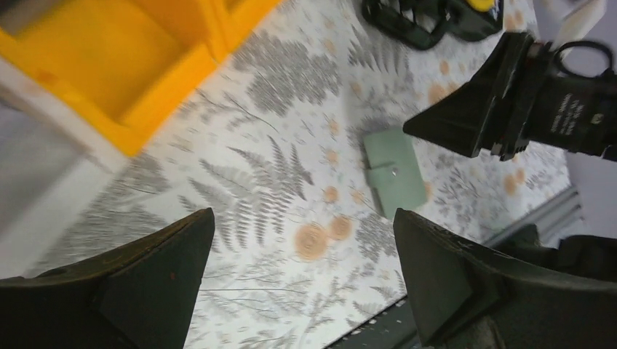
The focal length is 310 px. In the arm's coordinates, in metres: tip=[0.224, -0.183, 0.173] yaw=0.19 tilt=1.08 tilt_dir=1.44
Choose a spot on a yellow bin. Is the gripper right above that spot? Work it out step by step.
Yellow bin: at (116, 54)
Spot straight below the gripper: (219, 215)
Offset right in the picture ≈ -0.090 m
Offset up in the picture ≈ 0.131 m
Picture right, in the arm's axes = (cos(yaw), sin(yaw)) = (cos(0.19), sin(0.19)) = (0.982, 0.189)
Picture up, in the arm's axes = (-sin(yaw), cos(yaw)) = (-0.189, 0.982)
Move = offset right × picture right + offset up × picture up = -0.090 × (0.982, 0.189) + 0.131 × (-0.189, 0.982) = (-0.113, 0.112) m
Goal = tip + move = (0.224, -0.183) + (-0.113, 0.112) = (0.111, -0.071) m
Distance to move = √((-0.113)² + 0.112²) = 0.159 m
Lined up (within 0.02 m)? 0.159 ≥ 0.02, so no
